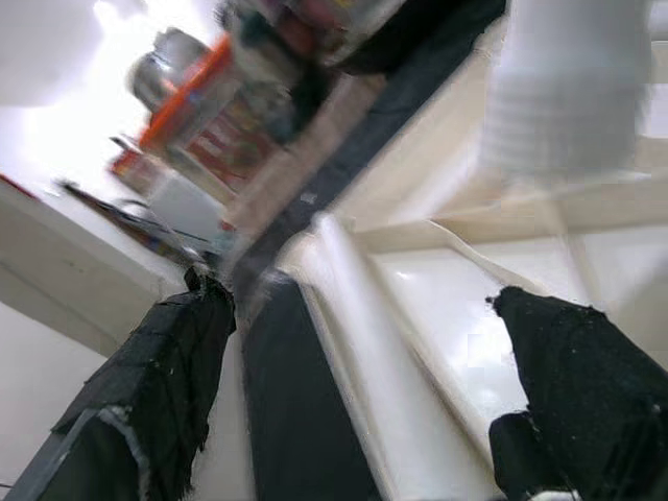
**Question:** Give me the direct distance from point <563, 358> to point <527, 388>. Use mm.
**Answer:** Looks like 18 mm.

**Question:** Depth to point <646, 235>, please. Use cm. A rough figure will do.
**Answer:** It's 21 cm away.

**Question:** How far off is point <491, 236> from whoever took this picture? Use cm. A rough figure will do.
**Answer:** I'd say 29 cm.

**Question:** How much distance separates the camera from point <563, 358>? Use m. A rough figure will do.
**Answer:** It's roughly 0.08 m from the lens.

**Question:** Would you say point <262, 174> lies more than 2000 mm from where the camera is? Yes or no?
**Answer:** No

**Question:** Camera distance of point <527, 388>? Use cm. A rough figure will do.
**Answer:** Somewhere near 9 cm.

